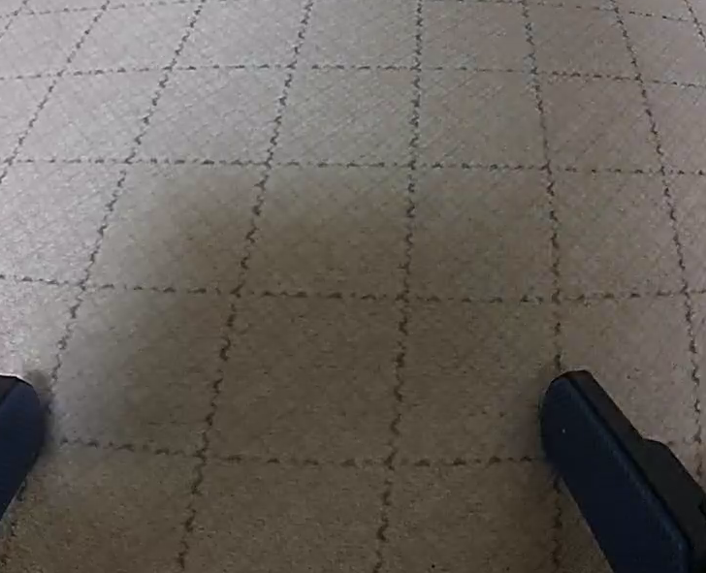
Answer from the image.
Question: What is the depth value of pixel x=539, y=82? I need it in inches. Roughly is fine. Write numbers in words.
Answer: six inches

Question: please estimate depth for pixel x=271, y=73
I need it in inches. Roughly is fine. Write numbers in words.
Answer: six inches

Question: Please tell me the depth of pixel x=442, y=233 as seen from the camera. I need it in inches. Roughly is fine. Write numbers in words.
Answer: five inches

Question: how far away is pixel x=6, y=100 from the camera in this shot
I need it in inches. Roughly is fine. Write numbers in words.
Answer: six inches

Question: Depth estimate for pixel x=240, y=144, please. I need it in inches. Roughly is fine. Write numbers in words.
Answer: six inches

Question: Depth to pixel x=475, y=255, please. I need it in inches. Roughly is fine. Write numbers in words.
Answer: five inches

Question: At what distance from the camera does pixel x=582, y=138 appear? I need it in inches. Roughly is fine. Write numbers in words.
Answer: five inches

